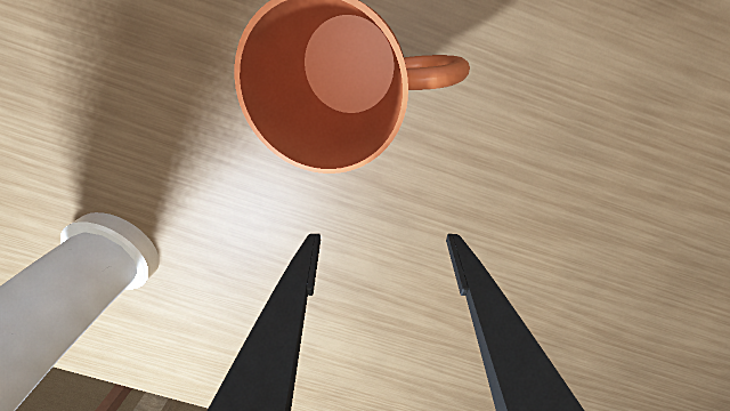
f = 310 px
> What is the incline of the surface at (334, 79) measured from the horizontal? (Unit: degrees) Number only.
0
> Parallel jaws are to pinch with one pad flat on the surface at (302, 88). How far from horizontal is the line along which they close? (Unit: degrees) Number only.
8
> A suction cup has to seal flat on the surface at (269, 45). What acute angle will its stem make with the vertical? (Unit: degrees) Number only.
88
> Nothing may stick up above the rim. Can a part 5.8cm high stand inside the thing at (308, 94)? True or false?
true
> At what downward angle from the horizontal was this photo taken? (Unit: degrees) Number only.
59
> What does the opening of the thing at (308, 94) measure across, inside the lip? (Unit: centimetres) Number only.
7.5
